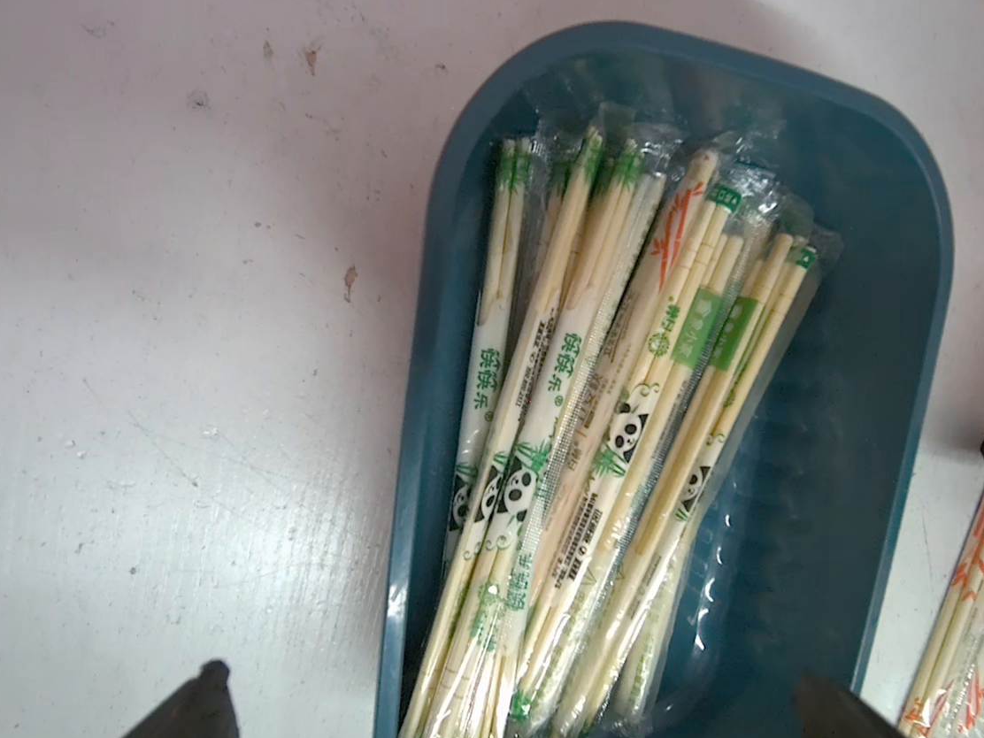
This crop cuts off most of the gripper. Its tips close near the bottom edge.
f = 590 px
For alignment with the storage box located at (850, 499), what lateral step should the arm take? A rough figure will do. 5 in to the right.
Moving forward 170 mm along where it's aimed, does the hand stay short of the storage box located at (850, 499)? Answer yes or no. No.
